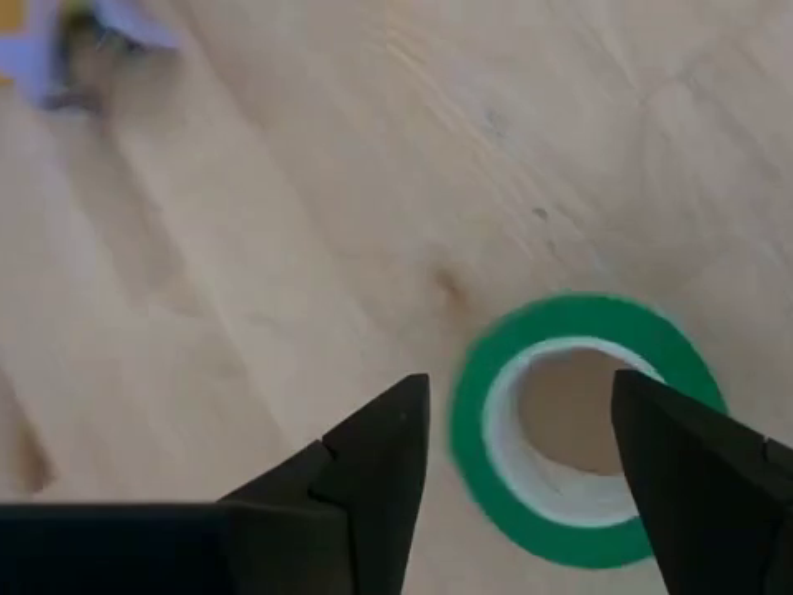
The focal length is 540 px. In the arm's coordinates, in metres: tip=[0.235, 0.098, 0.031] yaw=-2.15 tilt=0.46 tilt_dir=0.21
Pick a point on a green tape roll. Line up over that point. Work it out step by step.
Green tape roll: at (585, 432)
Spot straight below the gripper: (552, 364)
Offset right in the picture ≈ 0.009 m
Offset up in the picture ≈ -0.017 m
Picture right, in the arm's axes = (cos(yaw), sin(yaw)) = (cos(-2.15), sin(-2.15)) = (-0.547, -0.837)
Picture up, in the arm's axes = (-sin(yaw), cos(yaw)) = (0.837, -0.547)
Move = offset right * picture right + offset up * picture up = 0.009 * (-0.547, -0.837) + (-0.017) * (0.837, -0.547) = (-0.019, 0.002) m
Goal = tip + move = (0.235, 0.098) + (-0.019, 0.002) = (0.216, 0.100) m
Distance to move = sqrt((-0.019)^2 + 0.002^2) = 0.019 m
Already lined up (within 0.02 m)? 0.019 < 0.02, so yes
